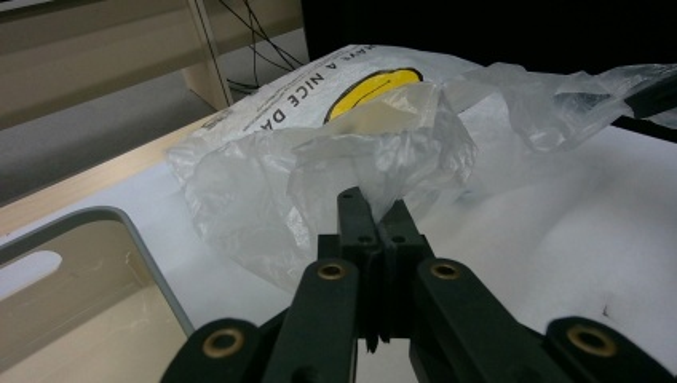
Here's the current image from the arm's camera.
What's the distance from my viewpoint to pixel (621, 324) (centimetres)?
25.0cm
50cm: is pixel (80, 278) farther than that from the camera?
no
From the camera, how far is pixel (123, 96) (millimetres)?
2186mm
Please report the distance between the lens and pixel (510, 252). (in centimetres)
30.1cm
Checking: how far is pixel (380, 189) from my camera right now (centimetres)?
13.0cm
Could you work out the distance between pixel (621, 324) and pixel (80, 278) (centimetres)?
41.3cm
